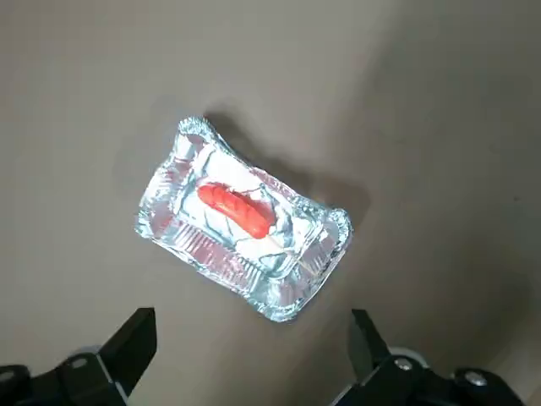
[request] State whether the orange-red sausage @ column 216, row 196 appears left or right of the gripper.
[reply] Left.
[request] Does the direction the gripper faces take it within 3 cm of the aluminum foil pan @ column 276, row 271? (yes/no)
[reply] No.
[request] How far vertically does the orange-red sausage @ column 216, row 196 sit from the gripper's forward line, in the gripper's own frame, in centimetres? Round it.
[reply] Up by 3 cm.
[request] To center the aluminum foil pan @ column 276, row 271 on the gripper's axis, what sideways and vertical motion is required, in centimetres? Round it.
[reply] Right by 1 cm, down by 6 cm.
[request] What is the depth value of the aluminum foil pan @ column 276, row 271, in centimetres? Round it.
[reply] 41 cm.
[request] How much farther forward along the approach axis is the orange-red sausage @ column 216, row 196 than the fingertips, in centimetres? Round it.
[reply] 24 cm.
